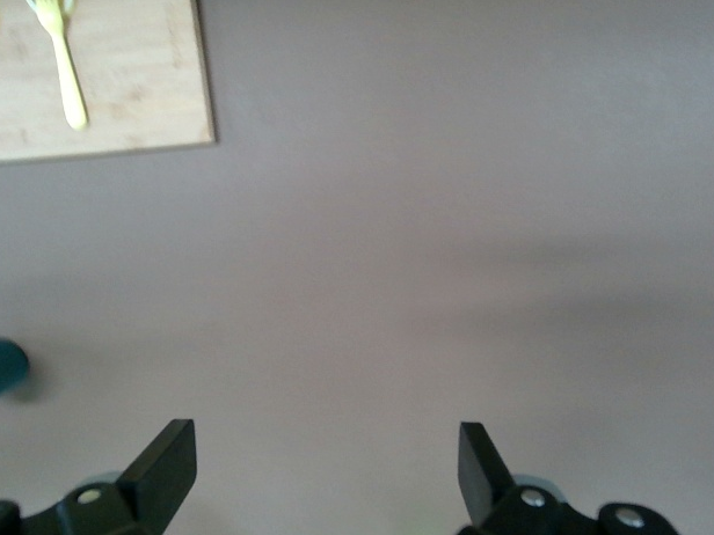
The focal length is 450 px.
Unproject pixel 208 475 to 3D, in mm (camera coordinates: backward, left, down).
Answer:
(-672, 224, 313)

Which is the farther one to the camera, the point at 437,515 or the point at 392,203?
the point at 437,515

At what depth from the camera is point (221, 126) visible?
1.829 ft

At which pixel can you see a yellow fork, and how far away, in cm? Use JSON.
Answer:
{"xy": [62, 64], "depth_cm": 54.7}

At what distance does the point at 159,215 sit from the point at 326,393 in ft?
1.077

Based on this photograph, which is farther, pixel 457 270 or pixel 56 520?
pixel 457 270

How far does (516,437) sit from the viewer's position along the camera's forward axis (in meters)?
0.628

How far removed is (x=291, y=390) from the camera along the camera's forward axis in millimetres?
632

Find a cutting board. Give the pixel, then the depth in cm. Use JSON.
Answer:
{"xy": [117, 99], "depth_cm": 55.3}

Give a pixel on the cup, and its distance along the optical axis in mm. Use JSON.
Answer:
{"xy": [2, 366], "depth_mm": 612}

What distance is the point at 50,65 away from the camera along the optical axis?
54.9 centimetres

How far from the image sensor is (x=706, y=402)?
59.9 cm

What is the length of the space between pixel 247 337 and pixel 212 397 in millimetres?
109

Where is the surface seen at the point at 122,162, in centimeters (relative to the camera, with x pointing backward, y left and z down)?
(-57.5, 30.1, -13.5)

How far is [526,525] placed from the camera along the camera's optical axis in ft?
0.312

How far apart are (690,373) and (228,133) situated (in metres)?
0.682

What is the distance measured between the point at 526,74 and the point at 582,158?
0.397 ft

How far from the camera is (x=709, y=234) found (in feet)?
1.804

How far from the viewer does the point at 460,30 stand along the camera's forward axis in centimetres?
51.6

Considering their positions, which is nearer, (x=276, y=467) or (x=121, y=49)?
(x=121, y=49)
